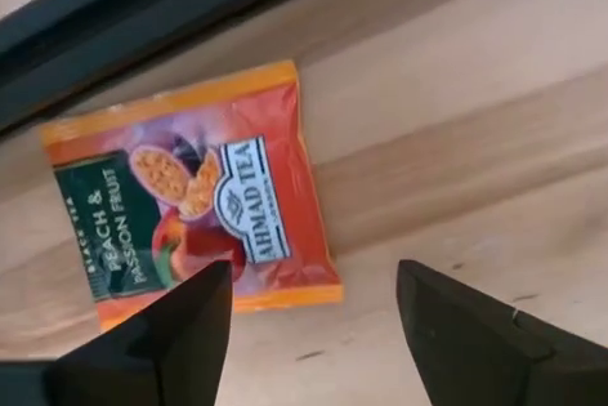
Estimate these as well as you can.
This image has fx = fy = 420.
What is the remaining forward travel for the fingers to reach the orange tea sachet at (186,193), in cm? about 1.4 centimetres
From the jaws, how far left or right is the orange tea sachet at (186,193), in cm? 3.6 centimetres to the left
